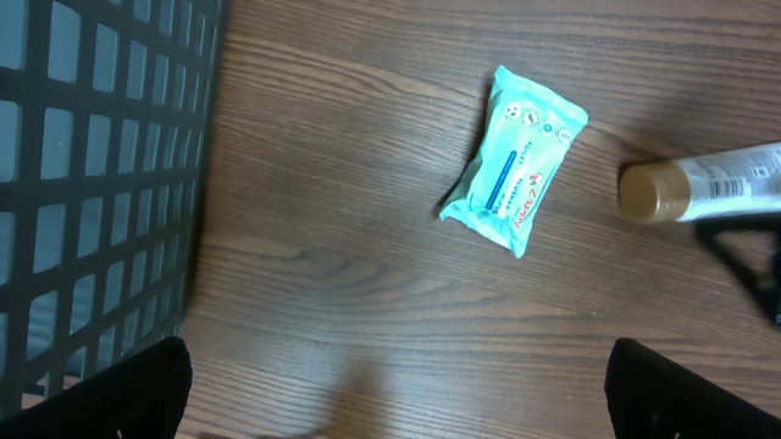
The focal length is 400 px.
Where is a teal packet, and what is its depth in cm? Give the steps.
Position in the image: (535, 122)
Opposite edges: (477, 230), (546, 88)
Apparent size = sqrt((546 - 477)**2 + (230 - 88)**2) = 158 px
Real size ~ 12.2 cm
Distance = focal length * real size / apparent size = 400 * 12.2 / 158 = 30.9 cm
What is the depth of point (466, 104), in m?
0.328
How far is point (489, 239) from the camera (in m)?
0.346
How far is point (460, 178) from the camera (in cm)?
33.7
